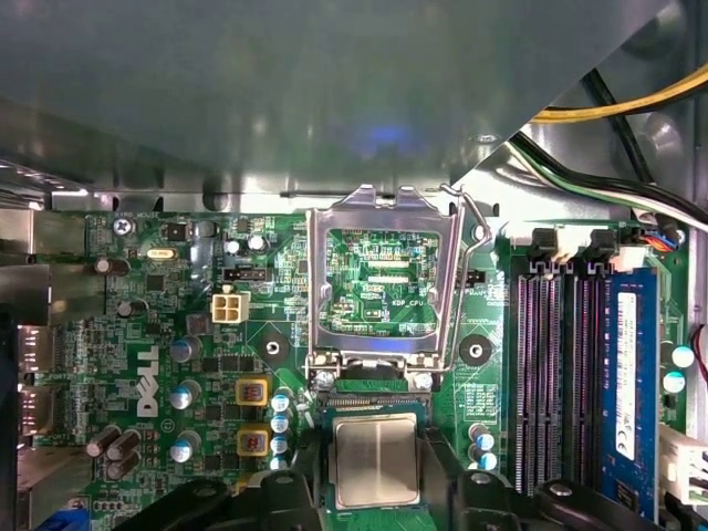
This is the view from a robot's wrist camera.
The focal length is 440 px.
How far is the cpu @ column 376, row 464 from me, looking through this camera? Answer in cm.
15.2 cm.

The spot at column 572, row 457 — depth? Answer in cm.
15.7 cm.

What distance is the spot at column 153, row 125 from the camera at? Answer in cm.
9.0 cm.

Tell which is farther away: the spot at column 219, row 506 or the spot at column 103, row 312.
The spot at column 103, row 312.

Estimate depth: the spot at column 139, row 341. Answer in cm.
16.1 cm.

